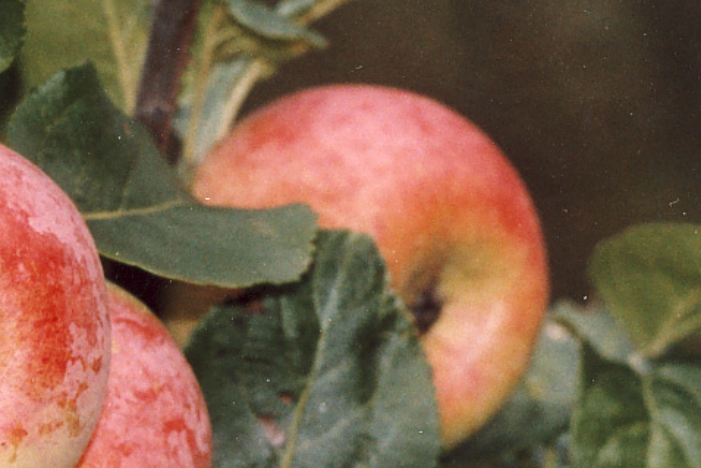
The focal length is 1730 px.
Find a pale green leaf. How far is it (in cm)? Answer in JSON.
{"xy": [148, 192], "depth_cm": 32.5}
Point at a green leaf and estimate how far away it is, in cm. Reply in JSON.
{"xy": [317, 420], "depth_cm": 35.1}
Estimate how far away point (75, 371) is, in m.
0.277
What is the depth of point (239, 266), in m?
0.319
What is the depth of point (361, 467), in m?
0.349
